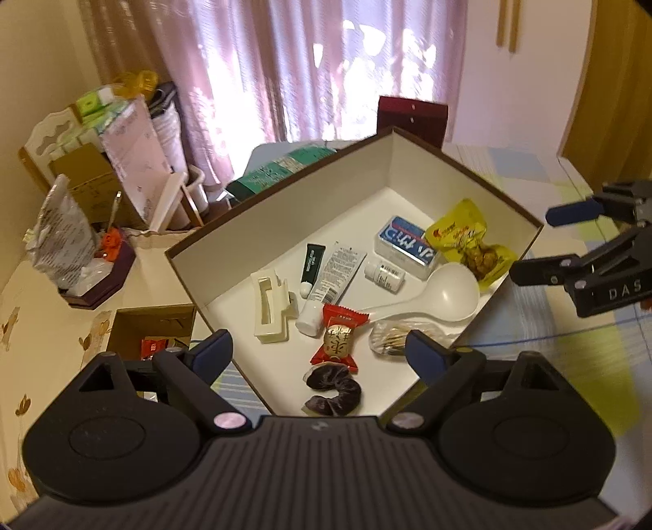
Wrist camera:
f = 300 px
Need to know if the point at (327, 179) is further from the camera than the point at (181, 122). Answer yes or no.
no

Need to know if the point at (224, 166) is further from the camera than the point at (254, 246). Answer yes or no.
yes

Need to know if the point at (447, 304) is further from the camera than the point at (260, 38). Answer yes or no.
no

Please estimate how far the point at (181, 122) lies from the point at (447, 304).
59.9 inches

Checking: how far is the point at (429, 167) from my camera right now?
14.8 inches

